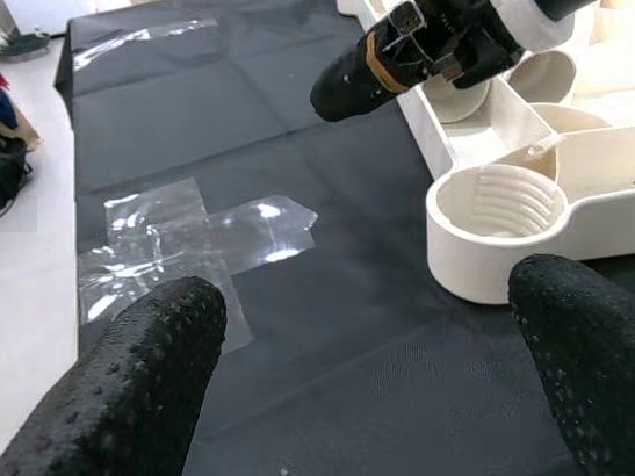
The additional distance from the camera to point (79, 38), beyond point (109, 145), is 0.25 m.
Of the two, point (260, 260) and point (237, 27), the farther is point (237, 27).
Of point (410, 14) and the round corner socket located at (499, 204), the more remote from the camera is the round corner socket located at (499, 204).
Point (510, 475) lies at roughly 0.15 m from the camera.
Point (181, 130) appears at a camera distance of 0.40 m.
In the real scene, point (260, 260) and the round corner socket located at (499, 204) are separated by 0.13 m, point to point.
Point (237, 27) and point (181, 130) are 0.26 m apart.
